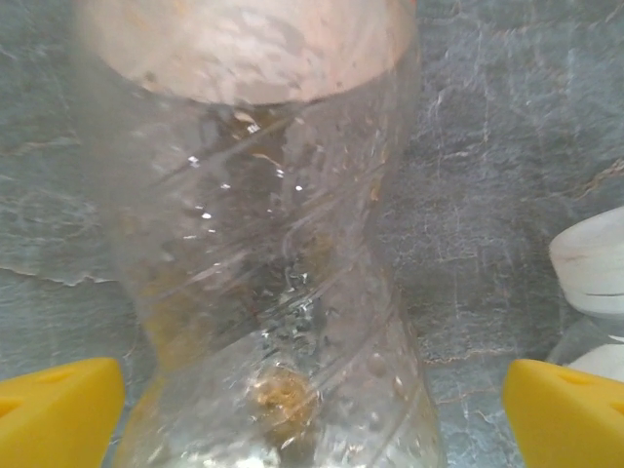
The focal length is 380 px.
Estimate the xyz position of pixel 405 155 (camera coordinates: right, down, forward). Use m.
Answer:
(0.032, -0.026, 0.125)

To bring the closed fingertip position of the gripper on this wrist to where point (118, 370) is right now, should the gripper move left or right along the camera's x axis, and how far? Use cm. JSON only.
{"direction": "left", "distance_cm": 4.8}

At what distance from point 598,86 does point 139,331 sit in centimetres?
17.3

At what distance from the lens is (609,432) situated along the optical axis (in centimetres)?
6.3

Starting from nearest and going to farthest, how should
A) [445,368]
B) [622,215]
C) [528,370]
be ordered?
[528,370], [622,215], [445,368]

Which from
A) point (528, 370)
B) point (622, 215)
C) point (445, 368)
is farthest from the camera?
point (445, 368)

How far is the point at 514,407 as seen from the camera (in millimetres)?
90

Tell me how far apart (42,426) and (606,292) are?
0.129 meters

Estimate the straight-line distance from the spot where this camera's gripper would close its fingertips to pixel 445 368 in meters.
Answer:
0.056

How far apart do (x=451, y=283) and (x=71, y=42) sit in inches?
5.60

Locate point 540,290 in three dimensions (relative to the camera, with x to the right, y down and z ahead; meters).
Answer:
(0.079, 0.019, 0.129)

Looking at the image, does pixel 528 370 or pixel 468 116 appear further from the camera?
pixel 468 116

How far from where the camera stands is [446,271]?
0.126 meters

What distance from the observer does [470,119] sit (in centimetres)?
12.7

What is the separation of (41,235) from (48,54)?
56 mm

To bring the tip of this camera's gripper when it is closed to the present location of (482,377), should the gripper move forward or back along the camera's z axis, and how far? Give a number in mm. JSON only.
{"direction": "forward", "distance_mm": 33}

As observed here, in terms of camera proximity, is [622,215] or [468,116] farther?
[468,116]

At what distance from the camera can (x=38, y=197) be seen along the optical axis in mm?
116

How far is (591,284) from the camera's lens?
0.100m

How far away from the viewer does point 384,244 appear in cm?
12.5

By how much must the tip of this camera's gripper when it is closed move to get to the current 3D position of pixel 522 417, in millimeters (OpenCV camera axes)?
(48, 7, -7)

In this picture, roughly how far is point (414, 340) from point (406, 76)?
8.7cm

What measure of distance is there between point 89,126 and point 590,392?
0.144 meters

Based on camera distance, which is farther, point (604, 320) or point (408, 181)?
point (408, 181)

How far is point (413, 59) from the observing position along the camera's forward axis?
0.412 feet

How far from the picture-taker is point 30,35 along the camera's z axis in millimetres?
116

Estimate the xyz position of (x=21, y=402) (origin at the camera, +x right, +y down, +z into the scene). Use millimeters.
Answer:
(-52, 30, 69)
